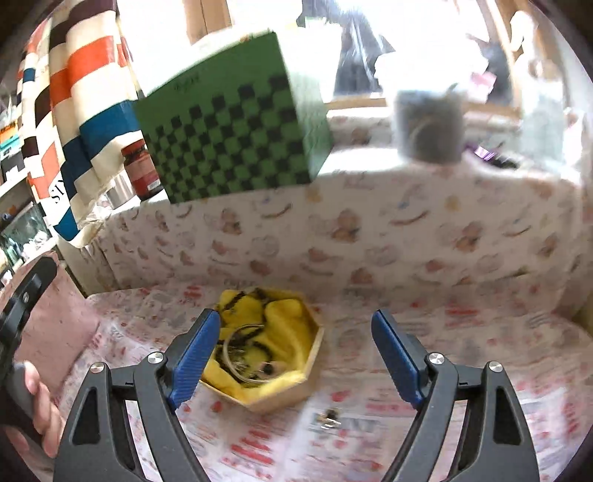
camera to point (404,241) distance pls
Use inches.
8.3 inches.
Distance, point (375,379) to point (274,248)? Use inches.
7.0 inches.
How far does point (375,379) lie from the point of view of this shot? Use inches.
6.5 inches.
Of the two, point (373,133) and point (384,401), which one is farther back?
Point (373,133).
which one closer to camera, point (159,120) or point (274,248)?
Point (159,120).
